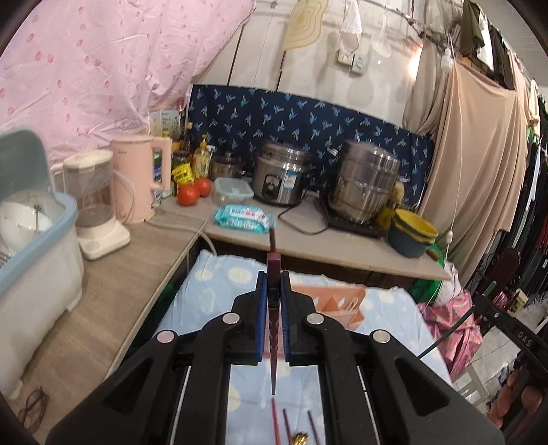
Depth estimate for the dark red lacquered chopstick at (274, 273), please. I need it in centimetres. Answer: It's 11.3 cm away.
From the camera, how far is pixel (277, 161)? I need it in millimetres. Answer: The depth is 849 mm.
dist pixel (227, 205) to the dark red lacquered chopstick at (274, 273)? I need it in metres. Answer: They're about 0.666 m apart.
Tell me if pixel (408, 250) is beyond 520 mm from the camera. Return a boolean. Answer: True
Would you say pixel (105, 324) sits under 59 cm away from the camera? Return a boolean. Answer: True
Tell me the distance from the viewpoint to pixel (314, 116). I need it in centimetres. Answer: Somewhere near 99.4 cm.
